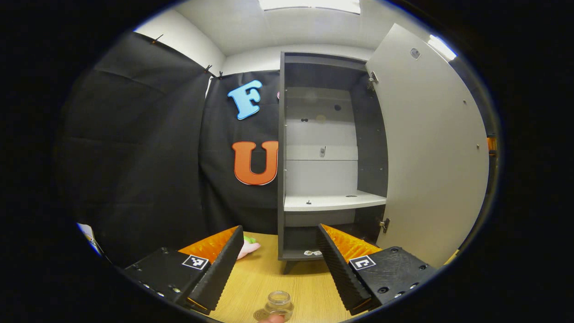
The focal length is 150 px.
Operator: Tell me the distance from the viewpoint to the surface at x=269, y=104. Answer in millimeters.
Robot: By my estimate, the surface at x=269, y=104 is 865 millimetres from the camera.
Operator: What's the depth to the cabinet near x=329, y=152? Answer in millimeters.
Robot: In camera coordinates, the cabinet near x=329, y=152 has a depth of 635 millimetres.
Operator: Relative to the camera, is the surface at x=308, y=224 farther off than the white shelf near x=334, y=202? Yes or no?
Robot: Yes
Operator: Estimate depth: the surface at x=200, y=80. Answer in millimeters.
Robot: Measured from the camera, the surface at x=200, y=80 is 736 millimetres away.
